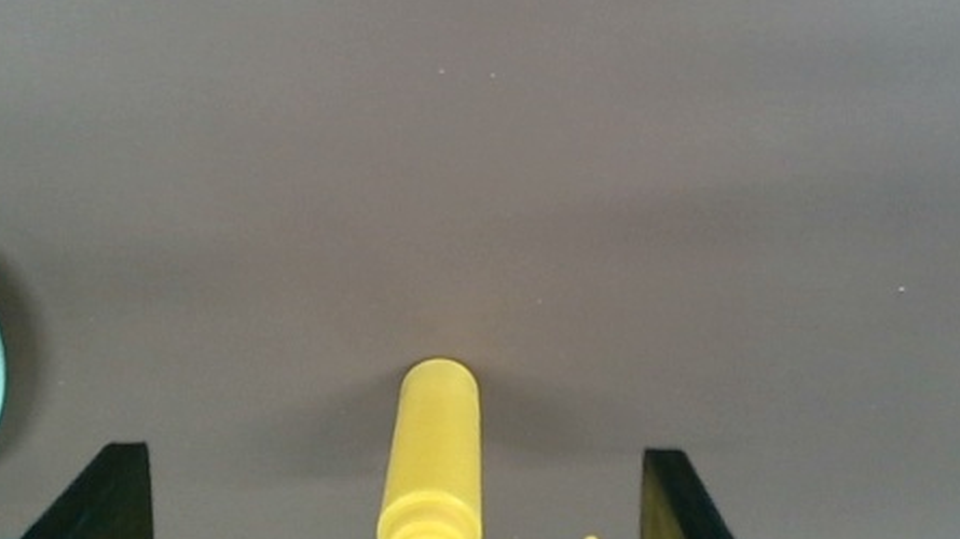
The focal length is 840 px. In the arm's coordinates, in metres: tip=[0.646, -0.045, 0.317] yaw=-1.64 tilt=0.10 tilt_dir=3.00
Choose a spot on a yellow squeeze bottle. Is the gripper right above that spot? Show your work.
Yellow squeeze bottle: at (428, 520)
Going straight down, the gripper lands at: (440, 148)
Offset right in the image ≈ -0.003 m
Offset up in the image ≈ -0.140 m
Image right, in the arm's axes = (cos(yaw), sin(yaw)) = (cos(-1.64), sin(-1.64)) = (-0.069, -0.998)
Image up, in the arm's axes = (-sin(yaw), cos(yaw)) = (0.998, -0.069)
Move = offset right * image right + offset up * image up = -0.003 * (-0.069, -0.998) + (-0.140) * (0.998, -0.069) = (-0.140, 0.013) m
Target = tip + move = (0.646, -0.045) + (-0.140, 0.013) = (0.506, -0.032) m
Length of the move = sqrt((-0.140)^2 + 0.013^2) = 0.141 m
Lined up (within 0.02 m)? 0.141 >= 0.02, so no
